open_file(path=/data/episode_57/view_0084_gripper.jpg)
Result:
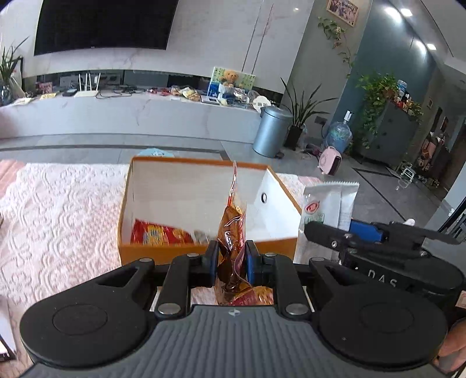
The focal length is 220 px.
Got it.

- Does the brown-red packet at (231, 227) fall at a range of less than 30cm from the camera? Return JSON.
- {"value": true}
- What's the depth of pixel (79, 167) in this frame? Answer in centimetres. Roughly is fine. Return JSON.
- {"value_cm": 48}
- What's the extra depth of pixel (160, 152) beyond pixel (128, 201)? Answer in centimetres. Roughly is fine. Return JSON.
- {"value_cm": 81}
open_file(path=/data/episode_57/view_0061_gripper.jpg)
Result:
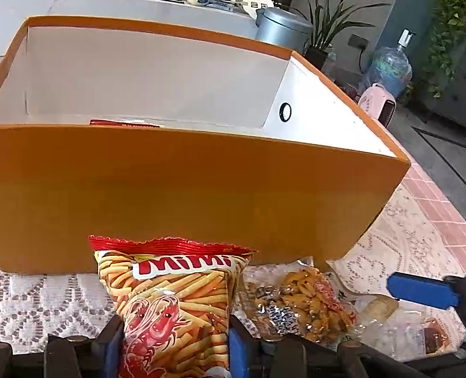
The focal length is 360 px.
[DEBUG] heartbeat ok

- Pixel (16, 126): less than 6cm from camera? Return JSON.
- {"value": false}
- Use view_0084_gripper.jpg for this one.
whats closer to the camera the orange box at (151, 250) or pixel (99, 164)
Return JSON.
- {"value": "orange box at (151, 250)"}
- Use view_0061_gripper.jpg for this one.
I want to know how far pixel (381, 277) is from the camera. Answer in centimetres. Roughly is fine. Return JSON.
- {"value_cm": 33}
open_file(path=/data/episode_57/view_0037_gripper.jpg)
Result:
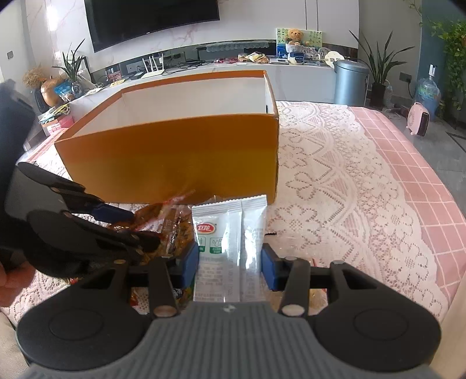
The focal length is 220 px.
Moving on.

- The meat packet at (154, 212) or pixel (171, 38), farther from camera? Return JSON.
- {"value": "pixel (171, 38)"}
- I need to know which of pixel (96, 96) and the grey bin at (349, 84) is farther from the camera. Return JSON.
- {"value": "pixel (96, 96)"}
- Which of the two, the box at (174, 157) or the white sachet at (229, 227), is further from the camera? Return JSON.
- {"value": "box"}
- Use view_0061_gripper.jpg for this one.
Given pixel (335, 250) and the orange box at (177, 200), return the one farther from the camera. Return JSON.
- {"value": "pixel (335, 250)"}
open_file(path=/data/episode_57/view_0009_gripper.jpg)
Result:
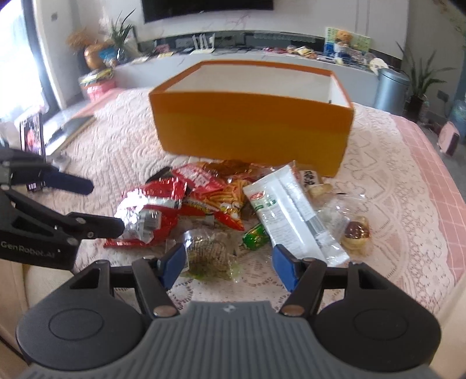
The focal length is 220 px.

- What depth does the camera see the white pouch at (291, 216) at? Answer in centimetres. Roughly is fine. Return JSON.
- {"value_cm": 22}
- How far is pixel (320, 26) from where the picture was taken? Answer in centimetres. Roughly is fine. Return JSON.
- {"value_cm": 128}
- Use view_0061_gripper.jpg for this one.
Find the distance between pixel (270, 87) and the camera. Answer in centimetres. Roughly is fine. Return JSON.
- {"value_cm": 43}
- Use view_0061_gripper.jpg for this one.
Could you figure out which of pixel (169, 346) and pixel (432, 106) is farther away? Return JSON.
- {"value": "pixel (432, 106)"}
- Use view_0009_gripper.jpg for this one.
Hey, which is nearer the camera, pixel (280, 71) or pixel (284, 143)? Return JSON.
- {"value": "pixel (284, 143)"}
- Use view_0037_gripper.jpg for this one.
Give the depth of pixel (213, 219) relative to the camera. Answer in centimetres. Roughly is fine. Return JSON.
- {"value_cm": 15}
